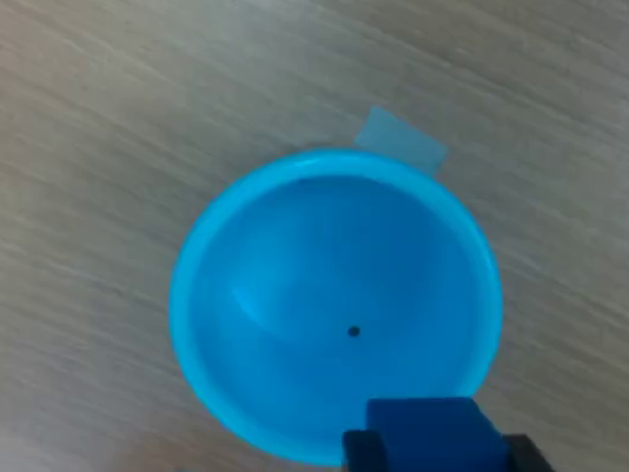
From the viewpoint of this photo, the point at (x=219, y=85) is 27.1 cm away.
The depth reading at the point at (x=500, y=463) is 14.6 cm.
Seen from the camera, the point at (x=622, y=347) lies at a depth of 29.9 cm.
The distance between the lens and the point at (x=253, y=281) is 28.6 cm.
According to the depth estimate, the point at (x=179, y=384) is 30.4 cm from the camera.
